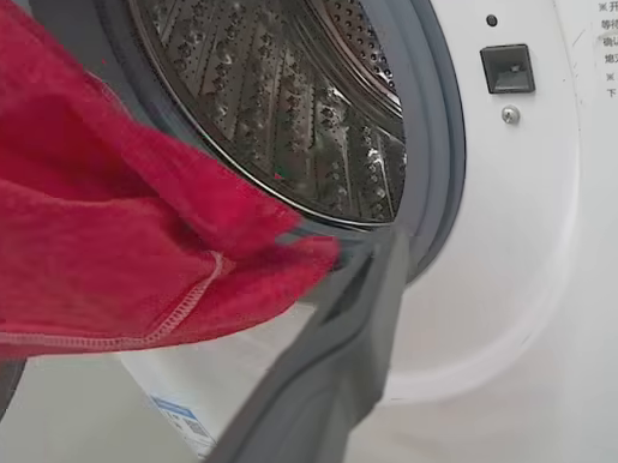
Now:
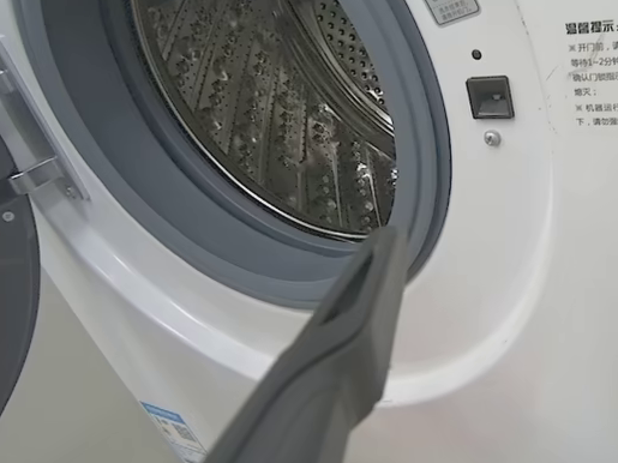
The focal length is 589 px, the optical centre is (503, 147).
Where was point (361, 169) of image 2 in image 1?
[372, 155]
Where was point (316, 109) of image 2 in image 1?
[324, 93]
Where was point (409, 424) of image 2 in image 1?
[425, 421]
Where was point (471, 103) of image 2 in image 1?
[486, 76]
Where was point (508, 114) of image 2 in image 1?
[528, 87]
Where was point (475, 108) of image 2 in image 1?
[491, 81]
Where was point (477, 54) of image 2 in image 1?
[492, 20]
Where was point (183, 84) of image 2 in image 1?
[184, 68]
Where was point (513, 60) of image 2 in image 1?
[533, 25]
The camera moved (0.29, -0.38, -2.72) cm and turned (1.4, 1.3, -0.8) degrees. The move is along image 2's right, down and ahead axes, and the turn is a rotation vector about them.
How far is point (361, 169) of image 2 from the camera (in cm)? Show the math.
In image 1: (372, 155)
Lens distortion: small
Corrected for the turn = (372, 155) rotated by (-1.4, -1.3, 0.8) degrees = (358, 168)
Parallax in x = 358 - 361 = -3 px, too small to triangulate
Depth by eye ≈ 68.0 cm
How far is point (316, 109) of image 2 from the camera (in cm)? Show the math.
In image 1: (324, 93)
Lens distortion: small
Corrected for the turn = (324, 93) rotated by (-1.4, -1.3, 0.8) degrees = (310, 105)
Parallax in x = 310 - 316 = -6 px, too small to triangulate
Depth by eye ≈ 67.3 cm
